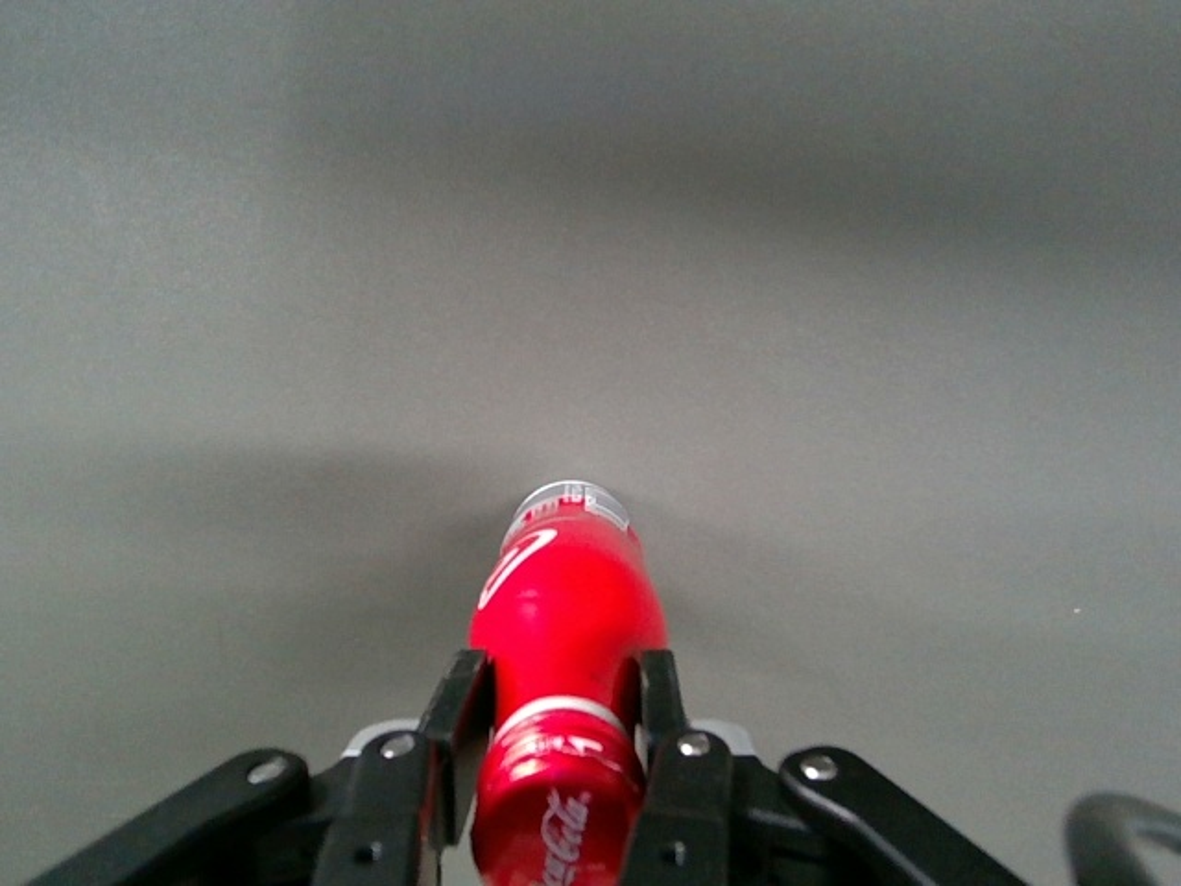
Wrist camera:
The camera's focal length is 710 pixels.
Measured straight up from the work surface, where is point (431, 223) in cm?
0.0 cm.
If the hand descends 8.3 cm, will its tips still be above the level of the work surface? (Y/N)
Y.
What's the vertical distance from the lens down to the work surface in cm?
26.8 cm.
